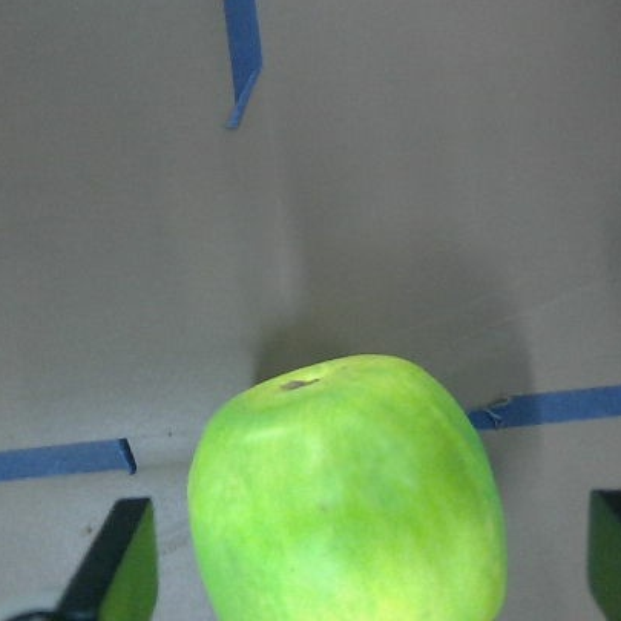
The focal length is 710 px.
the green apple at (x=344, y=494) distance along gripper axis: 12 mm
